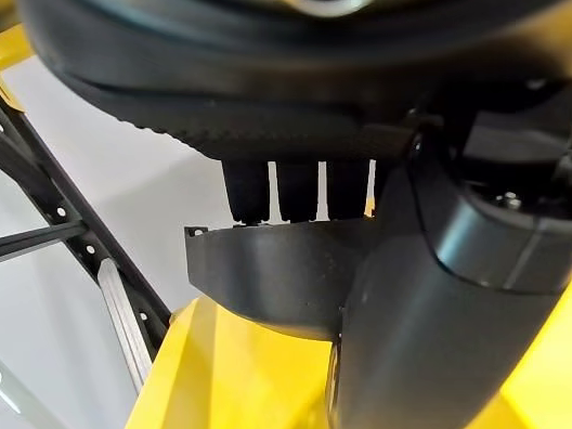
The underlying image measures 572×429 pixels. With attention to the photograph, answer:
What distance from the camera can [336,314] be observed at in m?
0.08

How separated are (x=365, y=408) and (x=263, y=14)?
0.269 feet

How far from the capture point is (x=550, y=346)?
108 millimetres

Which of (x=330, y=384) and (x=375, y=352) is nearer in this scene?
(x=375, y=352)

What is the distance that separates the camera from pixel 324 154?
0.08 metres

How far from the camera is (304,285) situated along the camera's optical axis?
0.09 meters

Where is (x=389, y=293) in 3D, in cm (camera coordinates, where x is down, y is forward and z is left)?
(1.5, 6.0, -2.0)

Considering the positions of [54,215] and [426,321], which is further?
[54,215]

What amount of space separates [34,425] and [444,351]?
3.515 ft

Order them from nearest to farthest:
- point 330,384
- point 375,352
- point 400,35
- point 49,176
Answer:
point 400,35
point 375,352
point 330,384
point 49,176

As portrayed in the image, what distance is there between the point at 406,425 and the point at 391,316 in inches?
1.31

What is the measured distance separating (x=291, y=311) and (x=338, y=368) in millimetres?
19

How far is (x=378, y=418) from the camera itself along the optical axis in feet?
0.24

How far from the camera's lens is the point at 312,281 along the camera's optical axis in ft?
0.28

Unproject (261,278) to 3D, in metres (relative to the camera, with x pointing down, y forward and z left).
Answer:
(0.019, 0.093, 0.007)

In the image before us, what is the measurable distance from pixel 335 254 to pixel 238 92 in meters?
0.04

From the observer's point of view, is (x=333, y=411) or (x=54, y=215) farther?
(x=54, y=215)

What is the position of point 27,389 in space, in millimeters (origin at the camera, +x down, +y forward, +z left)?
(393, 771, 574)

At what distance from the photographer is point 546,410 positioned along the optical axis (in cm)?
9.3

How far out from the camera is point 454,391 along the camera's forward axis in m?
0.06

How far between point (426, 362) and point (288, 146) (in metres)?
0.06

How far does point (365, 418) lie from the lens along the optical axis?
0.08 m

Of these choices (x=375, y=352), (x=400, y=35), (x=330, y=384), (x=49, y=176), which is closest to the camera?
(x=400, y=35)
